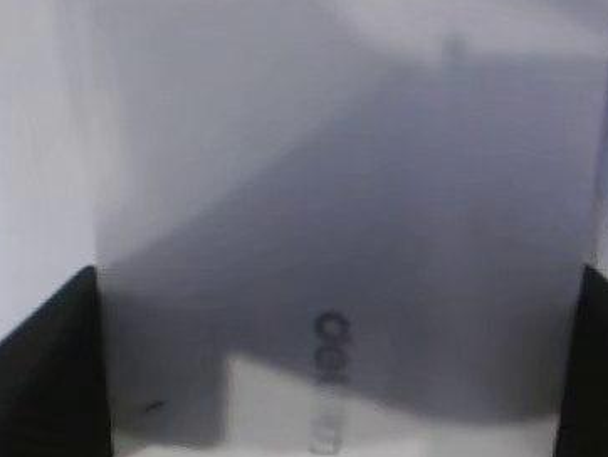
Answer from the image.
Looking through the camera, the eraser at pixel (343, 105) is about 0.095 metres away.
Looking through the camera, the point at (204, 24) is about 0.092 metres away.
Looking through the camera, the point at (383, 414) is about 0.112 metres away.
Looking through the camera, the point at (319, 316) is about 0.106 metres away.
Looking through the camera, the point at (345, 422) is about 0.113 metres away.
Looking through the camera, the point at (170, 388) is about 0.112 metres away.
